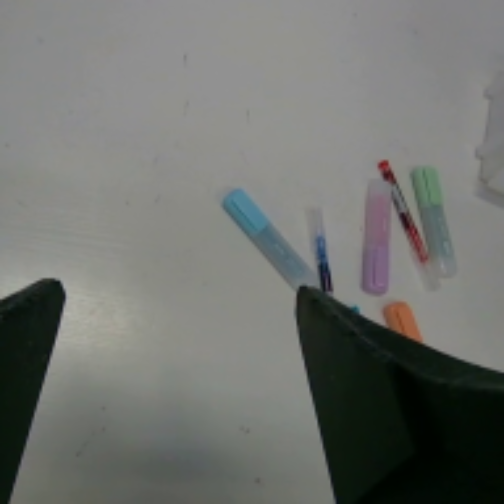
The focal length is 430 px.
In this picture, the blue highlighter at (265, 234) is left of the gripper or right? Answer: right
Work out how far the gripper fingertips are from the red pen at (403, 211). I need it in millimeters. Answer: 367
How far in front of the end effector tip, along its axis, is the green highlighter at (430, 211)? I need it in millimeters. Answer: 225
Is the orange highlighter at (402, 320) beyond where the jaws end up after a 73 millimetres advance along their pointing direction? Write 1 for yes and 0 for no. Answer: 1
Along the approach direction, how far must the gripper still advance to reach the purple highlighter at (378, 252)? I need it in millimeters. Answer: 174
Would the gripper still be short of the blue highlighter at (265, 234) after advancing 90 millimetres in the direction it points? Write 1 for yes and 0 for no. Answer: 1
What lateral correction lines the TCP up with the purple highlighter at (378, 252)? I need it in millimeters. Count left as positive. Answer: -180
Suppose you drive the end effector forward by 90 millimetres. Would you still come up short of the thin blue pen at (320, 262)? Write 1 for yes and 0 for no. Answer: 1
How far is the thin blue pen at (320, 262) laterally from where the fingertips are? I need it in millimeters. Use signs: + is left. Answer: -124
